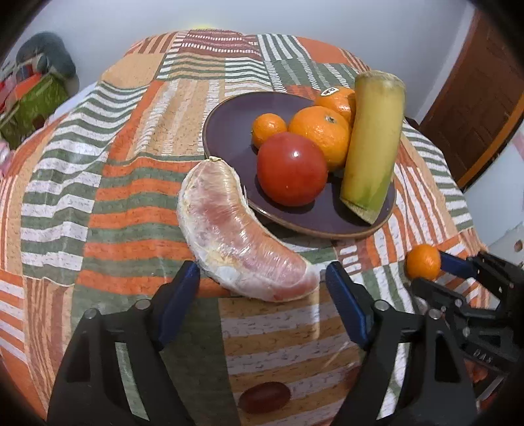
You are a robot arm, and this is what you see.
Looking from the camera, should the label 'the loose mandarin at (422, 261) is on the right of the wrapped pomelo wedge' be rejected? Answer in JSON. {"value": "no"}
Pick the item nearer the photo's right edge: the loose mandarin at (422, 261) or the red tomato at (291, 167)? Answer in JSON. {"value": "the loose mandarin"}
